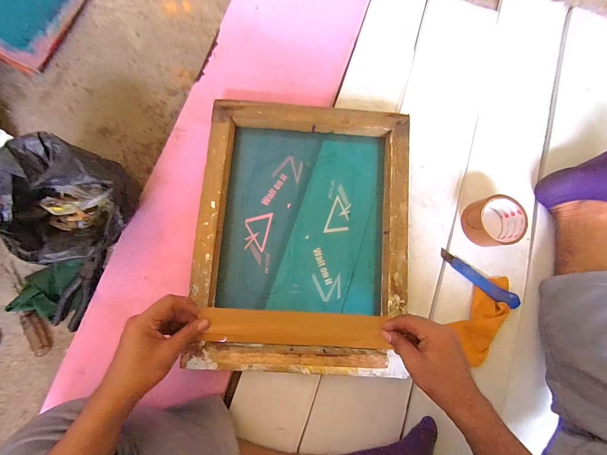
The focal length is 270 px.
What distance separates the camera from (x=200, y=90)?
53.3cm

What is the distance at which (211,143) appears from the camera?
48.2cm

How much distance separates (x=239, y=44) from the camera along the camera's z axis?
1.773 feet

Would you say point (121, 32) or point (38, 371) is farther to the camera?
point (121, 32)

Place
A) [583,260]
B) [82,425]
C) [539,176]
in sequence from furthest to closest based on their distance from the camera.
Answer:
[539,176]
[583,260]
[82,425]

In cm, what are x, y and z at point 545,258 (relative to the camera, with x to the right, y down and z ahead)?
(44.7, 5.8, 49.7)

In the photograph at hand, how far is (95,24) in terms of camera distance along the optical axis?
0.54 m

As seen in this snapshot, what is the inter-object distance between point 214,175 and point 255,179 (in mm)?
76

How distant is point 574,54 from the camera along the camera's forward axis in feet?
1.88

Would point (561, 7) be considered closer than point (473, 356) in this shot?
No

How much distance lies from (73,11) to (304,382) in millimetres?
828

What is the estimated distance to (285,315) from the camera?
0.48 meters

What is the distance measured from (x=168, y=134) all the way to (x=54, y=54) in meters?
0.27

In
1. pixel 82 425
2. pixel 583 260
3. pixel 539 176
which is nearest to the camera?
pixel 82 425

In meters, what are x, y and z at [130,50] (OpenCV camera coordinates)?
(-0.342, -0.349, 0.532)

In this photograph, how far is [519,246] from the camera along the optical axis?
1.677 feet

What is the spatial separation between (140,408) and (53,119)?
53.2cm

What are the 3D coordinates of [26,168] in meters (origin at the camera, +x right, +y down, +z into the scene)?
(-0.377, -0.080, 0.367)

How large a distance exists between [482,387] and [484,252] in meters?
0.26

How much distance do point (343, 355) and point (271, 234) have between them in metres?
0.24

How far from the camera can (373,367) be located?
444 millimetres

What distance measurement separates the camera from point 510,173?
0.54m
